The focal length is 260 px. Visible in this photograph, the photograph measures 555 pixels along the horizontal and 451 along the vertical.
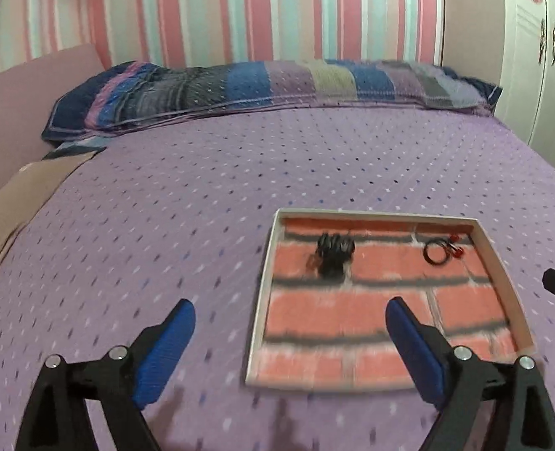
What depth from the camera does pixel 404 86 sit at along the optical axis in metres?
0.880

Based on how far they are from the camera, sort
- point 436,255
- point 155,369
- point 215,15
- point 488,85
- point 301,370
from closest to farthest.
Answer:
1. point 155,369
2. point 301,370
3. point 436,255
4. point 488,85
5. point 215,15

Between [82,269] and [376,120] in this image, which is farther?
[376,120]

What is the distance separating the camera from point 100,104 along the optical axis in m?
0.905

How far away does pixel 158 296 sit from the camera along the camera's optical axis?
0.310m

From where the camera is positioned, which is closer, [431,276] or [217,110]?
[431,276]

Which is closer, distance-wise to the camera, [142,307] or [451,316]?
[451,316]

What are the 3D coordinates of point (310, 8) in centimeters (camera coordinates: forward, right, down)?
(110.9, 17.6, -126.2)

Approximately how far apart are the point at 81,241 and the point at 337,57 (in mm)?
1577

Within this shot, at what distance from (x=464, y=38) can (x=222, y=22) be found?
1441 millimetres

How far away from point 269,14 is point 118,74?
0.919 meters

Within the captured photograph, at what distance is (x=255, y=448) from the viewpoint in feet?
0.555

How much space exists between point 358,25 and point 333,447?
1.777 meters

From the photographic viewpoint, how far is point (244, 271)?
0.336 metres

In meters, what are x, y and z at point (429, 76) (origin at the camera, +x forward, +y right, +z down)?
(0.956, 0.737, -0.737)

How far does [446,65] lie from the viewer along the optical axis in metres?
1.194

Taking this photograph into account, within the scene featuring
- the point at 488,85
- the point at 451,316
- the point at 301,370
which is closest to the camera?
the point at 301,370

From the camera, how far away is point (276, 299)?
0.299 metres

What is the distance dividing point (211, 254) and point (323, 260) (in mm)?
158

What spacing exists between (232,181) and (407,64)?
1.296 metres

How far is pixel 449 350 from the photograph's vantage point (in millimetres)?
67

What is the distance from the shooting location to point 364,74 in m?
0.882

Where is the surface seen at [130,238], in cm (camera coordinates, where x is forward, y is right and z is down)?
(40.3, -25.9, 2.3)
